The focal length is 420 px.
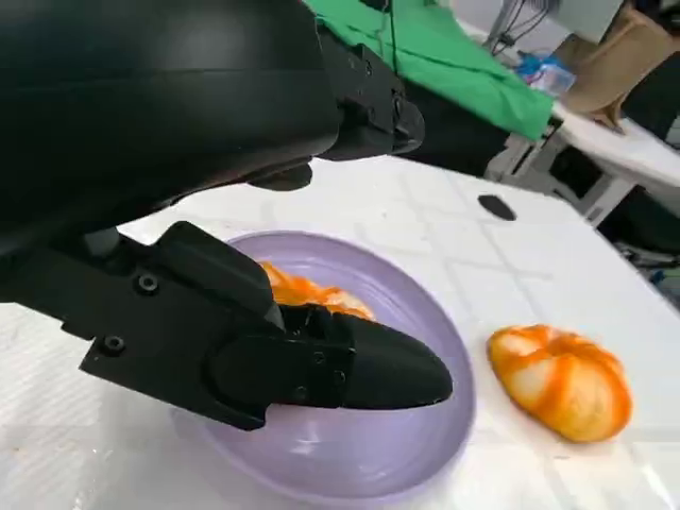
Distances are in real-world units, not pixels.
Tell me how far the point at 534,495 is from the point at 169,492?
0.686 ft

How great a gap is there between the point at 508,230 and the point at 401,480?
39.8 centimetres

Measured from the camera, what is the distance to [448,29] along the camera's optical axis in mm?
1024

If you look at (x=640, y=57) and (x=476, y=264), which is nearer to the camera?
(x=476, y=264)

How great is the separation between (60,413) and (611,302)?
529 millimetres

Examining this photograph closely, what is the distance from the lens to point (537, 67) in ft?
3.460

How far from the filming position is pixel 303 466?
0.213m

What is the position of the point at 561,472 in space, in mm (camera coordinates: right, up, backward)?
(142, -143, -272)

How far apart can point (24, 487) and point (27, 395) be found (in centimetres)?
4.3

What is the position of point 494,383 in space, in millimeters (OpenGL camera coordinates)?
(112, -96, -314)

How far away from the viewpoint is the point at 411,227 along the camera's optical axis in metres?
0.451

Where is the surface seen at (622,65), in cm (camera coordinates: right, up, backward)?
(65.1, 45.3, -97.4)

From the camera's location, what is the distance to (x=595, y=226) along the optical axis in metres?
1.075

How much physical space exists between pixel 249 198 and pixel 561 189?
1.715 m

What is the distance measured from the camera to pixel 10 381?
0.199m

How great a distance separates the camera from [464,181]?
612 mm

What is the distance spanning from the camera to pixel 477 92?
717 mm

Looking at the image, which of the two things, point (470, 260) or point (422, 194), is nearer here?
point (470, 260)

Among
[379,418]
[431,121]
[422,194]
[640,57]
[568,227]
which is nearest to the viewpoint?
[379,418]

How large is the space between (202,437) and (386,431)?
10.4 cm

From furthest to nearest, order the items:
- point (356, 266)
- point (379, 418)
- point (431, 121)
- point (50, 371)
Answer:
point (431, 121)
point (356, 266)
point (379, 418)
point (50, 371)

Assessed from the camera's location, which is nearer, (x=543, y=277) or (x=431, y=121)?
(x=543, y=277)

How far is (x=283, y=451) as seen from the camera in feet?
0.709
